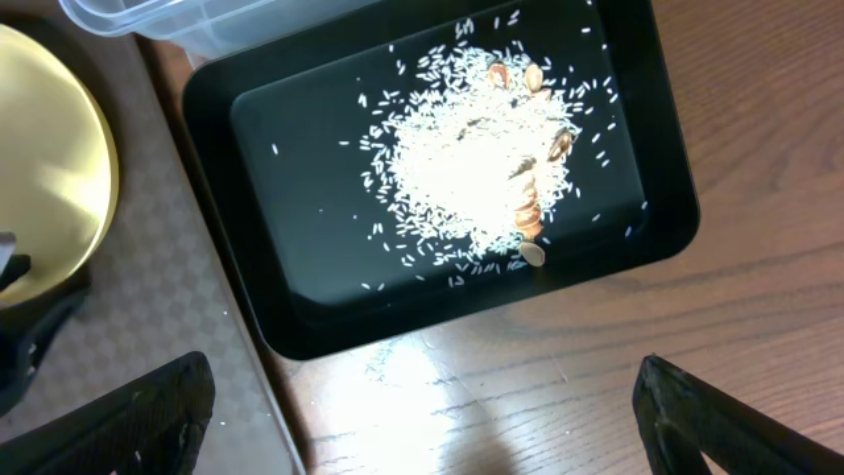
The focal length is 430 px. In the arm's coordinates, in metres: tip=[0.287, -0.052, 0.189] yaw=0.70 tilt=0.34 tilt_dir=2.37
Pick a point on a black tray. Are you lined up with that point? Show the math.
Black tray: at (292, 211)
Where the gripper would land: (429, 260)
Error right in the picture ≈ -0.095 m
Error up in the picture ≈ 0.032 m
Picture right, in the arm's axes = (cos(yaw), sin(yaw)) = (cos(0.70), sin(0.70)) = (0.765, 0.644)
Picture up, in the arm's axes = (-sin(yaw), cos(yaw)) = (-0.644, 0.765)
Move = error right · picture right + error up · picture up = -0.095 · (0.765, 0.644) + 0.032 · (-0.644, 0.765) = (-0.093, -0.037) m
Target = tip + move = (0.287, -0.052) + (-0.093, -0.037) = (0.194, -0.089) m
Distance to move = √((-0.093)² + (-0.037)²) = 0.100 m
Lined up (within 0.02 m)? 0.100 ≥ 0.02, so no
